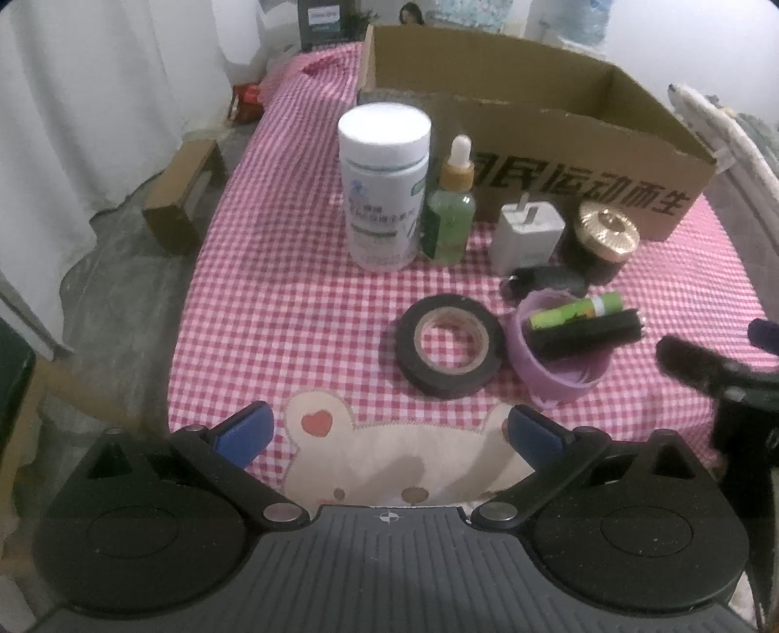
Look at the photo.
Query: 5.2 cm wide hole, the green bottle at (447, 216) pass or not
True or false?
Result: true
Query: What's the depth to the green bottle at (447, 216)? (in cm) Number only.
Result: 22.5
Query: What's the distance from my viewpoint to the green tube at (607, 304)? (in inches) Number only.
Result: 8.1
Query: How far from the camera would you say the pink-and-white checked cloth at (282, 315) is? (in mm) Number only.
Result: 240
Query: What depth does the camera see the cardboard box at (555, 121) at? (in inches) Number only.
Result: 7.8
